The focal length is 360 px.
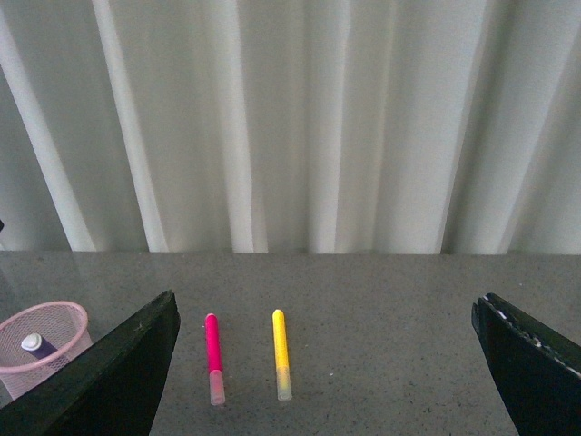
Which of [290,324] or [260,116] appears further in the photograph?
[260,116]

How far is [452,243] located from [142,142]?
1.876 feet

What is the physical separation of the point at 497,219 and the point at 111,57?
64.3cm

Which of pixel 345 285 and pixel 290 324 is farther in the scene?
pixel 345 285

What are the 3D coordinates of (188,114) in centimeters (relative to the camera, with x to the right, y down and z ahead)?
(-16.2, -17.0, 57.0)

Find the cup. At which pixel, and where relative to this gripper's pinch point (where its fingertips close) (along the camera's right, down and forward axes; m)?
(68, 321), offset (-0.252, 0.086, 0.293)

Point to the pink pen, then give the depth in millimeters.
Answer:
(213, 350), 442 millimeters

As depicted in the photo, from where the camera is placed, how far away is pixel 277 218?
65.0cm

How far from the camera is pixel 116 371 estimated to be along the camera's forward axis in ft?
0.236

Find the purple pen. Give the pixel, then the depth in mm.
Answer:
(36,344), 360 mm

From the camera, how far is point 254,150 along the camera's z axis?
0.557 m

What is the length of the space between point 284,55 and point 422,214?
1.130 feet

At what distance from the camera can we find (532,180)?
58.4cm

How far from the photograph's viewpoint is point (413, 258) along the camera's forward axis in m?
0.634

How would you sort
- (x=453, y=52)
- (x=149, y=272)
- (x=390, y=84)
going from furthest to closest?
(x=149, y=272) → (x=390, y=84) → (x=453, y=52)

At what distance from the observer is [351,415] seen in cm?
38.0

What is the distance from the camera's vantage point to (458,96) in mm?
515

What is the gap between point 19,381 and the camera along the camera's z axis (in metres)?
0.321

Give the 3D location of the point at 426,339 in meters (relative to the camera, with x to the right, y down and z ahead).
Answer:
(0.176, 0.152, 0.469)

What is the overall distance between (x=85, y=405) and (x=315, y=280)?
0.529m
